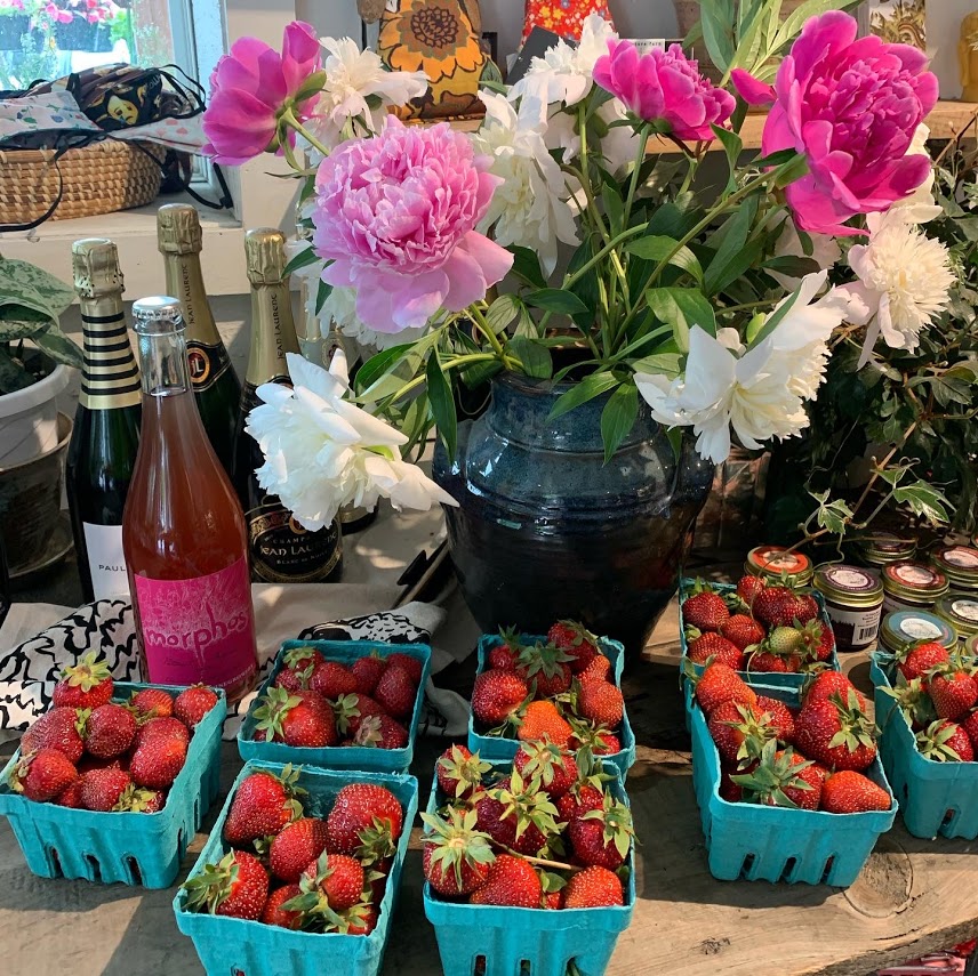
<question>the depth at the strawberry at (456, 853)?</question>
<answer>87.6 centimetres</answer>
<question>Measure how far the glass jam jar at (851, 604) and the blue ceramic vase at (567, 515) are from each other.</question>
<answer>28.6 centimetres</answer>
<question>From this vantage point, how far off is the teal cardboard berry basket at (779, 827)?</question>
<answer>94.9 centimetres</answer>
<question>The blue ceramic vase and the dark green glass bottle at (103, 424): which one is nearer to the camera?</question>
<answer>The blue ceramic vase</answer>
<question>How much distance separates the camera from the champagne bottle at (184, 526)?</question>
<answer>106.8 centimetres</answer>
<question>Need depth of pixel (34, 684) from the camera.</question>
<answer>108.2 centimetres</answer>
<question>What depth does the camera see the glass jam jar at (851, 604) at?</question>
<answer>118.6 centimetres</answer>
